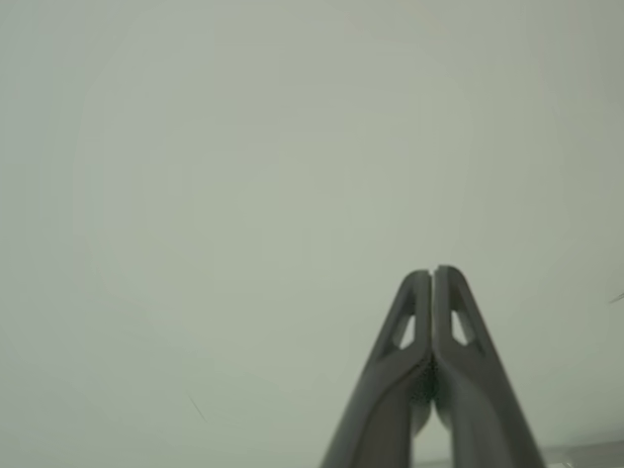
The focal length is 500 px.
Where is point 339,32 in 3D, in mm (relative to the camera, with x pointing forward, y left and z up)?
(514, -29, 201)

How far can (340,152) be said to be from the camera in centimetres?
58.4

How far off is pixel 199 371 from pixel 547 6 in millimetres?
671

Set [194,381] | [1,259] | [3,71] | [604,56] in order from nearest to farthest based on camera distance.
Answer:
[604,56] → [3,71] → [1,259] → [194,381]

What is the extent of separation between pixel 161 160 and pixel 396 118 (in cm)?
27.0

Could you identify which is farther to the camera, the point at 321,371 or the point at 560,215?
the point at 321,371

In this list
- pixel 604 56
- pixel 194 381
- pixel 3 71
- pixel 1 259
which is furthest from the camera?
pixel 194 381

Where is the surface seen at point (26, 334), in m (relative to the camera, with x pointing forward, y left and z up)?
(0.763, 0.391, -0.141)

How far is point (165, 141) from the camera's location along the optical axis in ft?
1.95

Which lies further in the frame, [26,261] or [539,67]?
[26,261]

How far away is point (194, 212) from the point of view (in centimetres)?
64.2

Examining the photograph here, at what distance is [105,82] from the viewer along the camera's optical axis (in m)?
0.56

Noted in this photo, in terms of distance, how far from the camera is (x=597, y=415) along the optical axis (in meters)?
0.79

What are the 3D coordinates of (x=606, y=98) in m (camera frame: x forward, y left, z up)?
(0.516, -0.327, 0.154)

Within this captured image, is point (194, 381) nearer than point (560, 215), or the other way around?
point (560, 215)

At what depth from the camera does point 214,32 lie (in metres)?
0.53

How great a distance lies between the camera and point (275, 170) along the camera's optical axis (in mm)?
604

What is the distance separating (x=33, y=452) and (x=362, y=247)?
68.8 centimetres

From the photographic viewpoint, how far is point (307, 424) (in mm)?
841

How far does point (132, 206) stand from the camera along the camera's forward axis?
643 mm

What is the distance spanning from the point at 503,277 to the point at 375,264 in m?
0.18

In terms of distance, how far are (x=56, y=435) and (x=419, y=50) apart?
32.53 inches

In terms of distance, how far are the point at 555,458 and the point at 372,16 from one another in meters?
0.78
